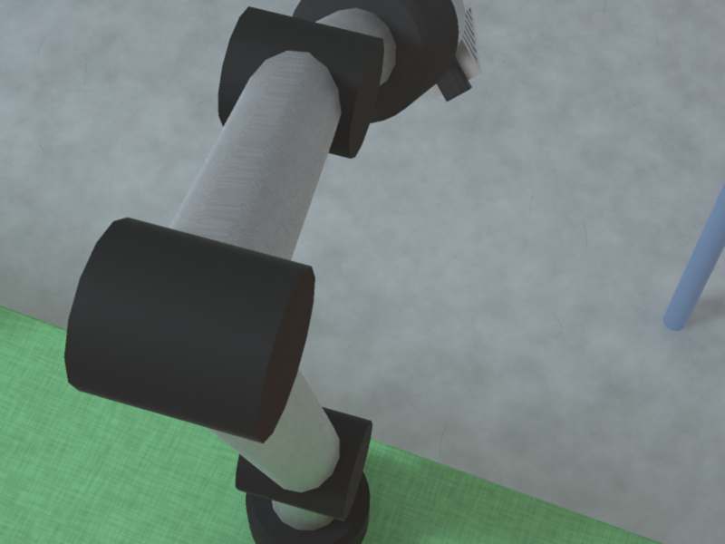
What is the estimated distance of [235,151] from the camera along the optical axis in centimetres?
44.0

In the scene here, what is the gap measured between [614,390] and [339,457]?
3.080 ft

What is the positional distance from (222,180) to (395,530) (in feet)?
1.230

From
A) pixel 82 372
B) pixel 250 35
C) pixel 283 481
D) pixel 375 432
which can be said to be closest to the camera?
pixel 82 372

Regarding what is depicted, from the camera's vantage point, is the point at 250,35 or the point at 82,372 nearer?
the point at 82,372

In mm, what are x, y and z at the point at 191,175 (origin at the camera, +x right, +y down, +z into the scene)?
(-217, -123, 1667)

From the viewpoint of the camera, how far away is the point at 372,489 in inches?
29.77

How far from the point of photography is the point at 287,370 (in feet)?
1.250

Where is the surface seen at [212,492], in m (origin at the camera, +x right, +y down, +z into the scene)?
(-0.086, 0.127, 0.754)

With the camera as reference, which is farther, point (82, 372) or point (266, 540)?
point (266, 540)

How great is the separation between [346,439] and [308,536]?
89mm

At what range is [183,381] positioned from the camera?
1.165 ft

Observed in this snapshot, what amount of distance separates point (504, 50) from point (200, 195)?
1.408 metres

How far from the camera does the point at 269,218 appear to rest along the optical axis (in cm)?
40.9

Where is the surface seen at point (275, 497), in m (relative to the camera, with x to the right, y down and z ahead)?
(-0.044, 0.112, 0.654)

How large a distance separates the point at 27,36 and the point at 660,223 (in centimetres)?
87.5

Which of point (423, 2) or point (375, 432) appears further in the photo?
point (375, 432)

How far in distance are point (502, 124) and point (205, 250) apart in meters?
1.378

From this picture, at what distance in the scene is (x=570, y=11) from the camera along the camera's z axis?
71.23 inches

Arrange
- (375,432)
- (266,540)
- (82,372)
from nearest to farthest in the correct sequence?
1. (82,372)
2. (266,540)
3. (375,432)

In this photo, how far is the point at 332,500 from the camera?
0.643m

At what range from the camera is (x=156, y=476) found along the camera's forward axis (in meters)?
0.758
